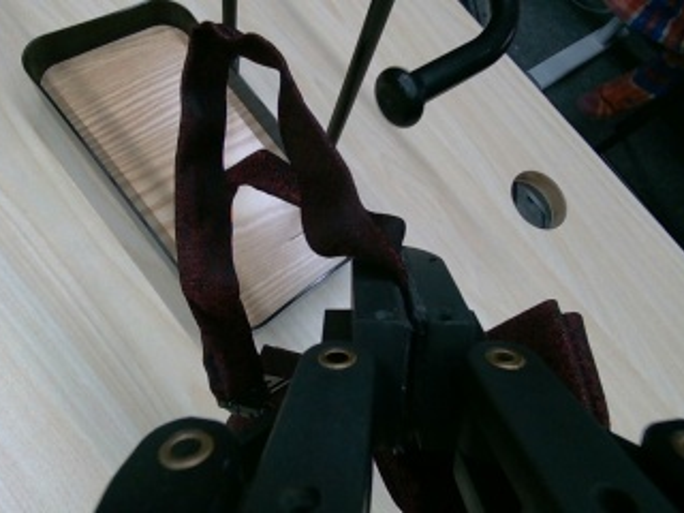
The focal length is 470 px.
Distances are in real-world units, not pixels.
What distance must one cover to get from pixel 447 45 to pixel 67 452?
0.377m

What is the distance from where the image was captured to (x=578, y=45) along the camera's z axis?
124.9 cm

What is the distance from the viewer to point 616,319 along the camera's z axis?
334mm

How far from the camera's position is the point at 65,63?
0.275 metres

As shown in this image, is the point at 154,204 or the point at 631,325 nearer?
the point at 154,204

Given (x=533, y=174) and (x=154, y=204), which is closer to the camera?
(x=154, y=204)

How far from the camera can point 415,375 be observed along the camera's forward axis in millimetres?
81

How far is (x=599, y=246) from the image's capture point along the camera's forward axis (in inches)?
13.84

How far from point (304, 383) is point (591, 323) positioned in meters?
0.320

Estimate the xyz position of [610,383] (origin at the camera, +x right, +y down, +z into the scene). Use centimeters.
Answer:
(18.5, 8.8, 31.5)

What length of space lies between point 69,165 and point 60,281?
2.69 inches

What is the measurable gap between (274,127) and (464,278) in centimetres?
15.9

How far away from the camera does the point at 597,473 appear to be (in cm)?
4.9

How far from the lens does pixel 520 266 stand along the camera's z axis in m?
0.326

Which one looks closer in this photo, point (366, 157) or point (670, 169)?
point (366, 157)

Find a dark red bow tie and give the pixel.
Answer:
[221, 193]

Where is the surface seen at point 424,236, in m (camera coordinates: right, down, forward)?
(0.056, -0.014, 0.314)

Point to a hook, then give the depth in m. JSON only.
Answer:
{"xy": [434, 69], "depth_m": 0.103}

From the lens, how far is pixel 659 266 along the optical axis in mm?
362
